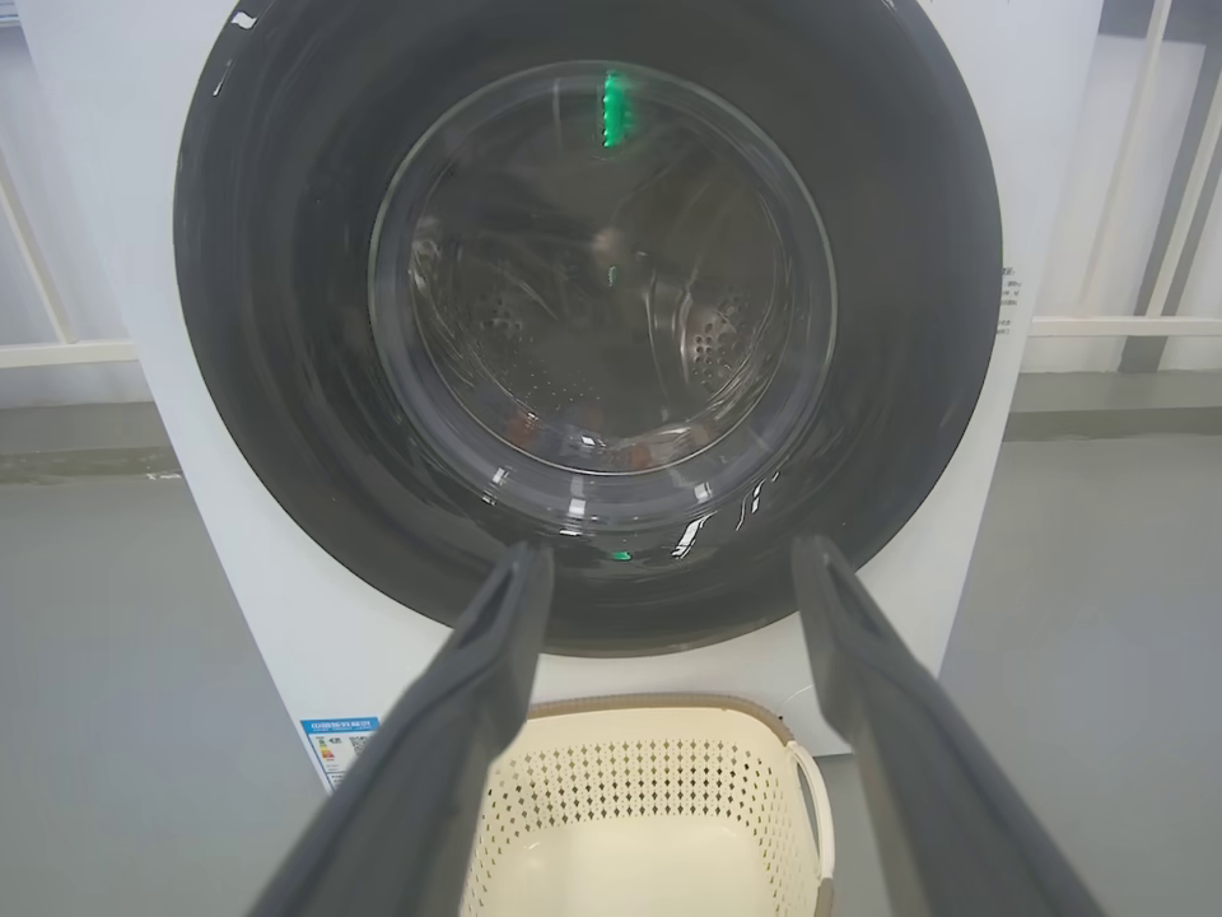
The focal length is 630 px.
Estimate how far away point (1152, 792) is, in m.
0.574
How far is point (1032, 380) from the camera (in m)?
1.341
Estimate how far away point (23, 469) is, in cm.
98.3
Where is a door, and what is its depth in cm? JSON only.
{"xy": [283, 317], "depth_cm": 35.0}
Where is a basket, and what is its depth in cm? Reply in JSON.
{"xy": [640, 778], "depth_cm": 54.5}
